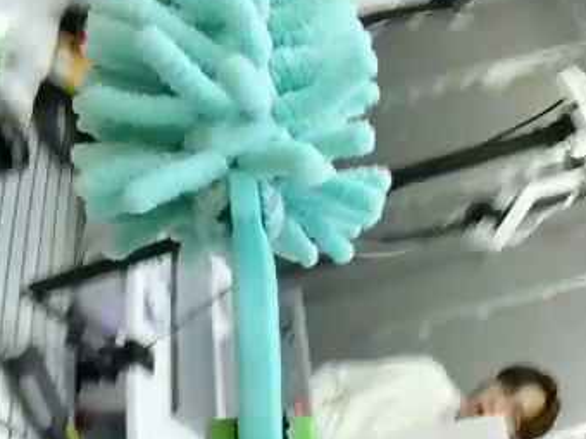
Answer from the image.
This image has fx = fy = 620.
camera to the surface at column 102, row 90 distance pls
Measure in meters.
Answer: Roughly 0.140 meters.
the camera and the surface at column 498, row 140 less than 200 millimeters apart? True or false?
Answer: False.
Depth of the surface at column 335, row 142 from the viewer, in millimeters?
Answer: Roughly 155 millimeters.
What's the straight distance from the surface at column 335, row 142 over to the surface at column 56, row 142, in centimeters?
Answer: Roughly 90.5 centimeters.
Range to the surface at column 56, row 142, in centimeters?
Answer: Roughly 96.2 centimeters.
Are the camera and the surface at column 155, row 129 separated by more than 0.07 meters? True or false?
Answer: True.
